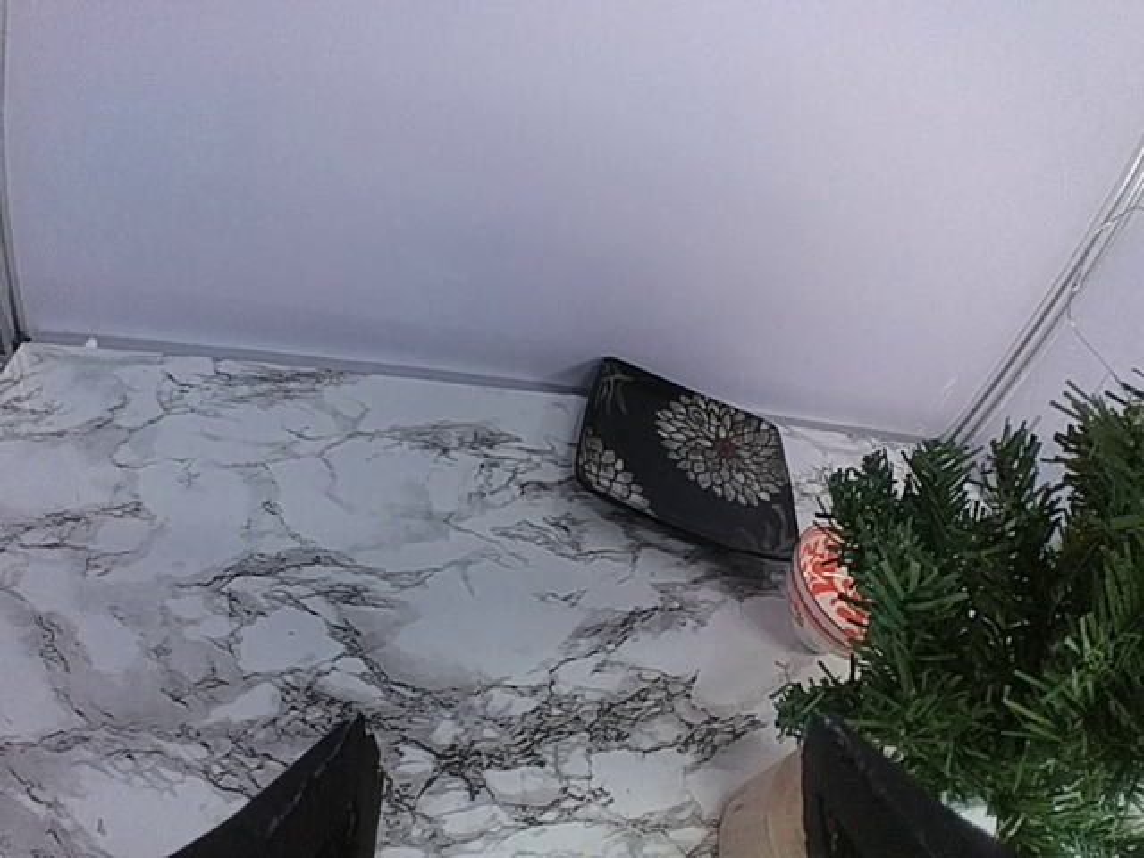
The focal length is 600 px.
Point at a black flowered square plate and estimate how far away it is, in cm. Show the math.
Pixel: (665, 451)
Opposite edges: (585, 419), (792, 503)
Size in pixels = √((792 - 585)² + (503 - 419)²) = 223 px
Real size ≈ 19.4 cm
Depth = focal length · real size / size in pixels = 600 · 19.4 / 223 = 52.2 cm
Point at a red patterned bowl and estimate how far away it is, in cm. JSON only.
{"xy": [824, 621], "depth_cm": 35.9}
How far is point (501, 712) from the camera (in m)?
0.301
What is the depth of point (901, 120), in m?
0.461
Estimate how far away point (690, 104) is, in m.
0.421
